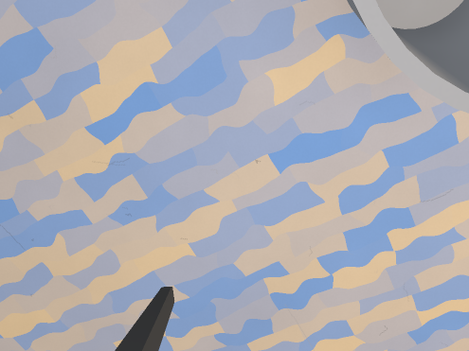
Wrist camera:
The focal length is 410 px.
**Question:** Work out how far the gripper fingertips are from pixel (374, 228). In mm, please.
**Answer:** 91

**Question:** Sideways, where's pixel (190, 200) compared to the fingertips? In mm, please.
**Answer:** left 54

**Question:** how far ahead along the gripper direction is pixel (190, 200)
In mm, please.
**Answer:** 84

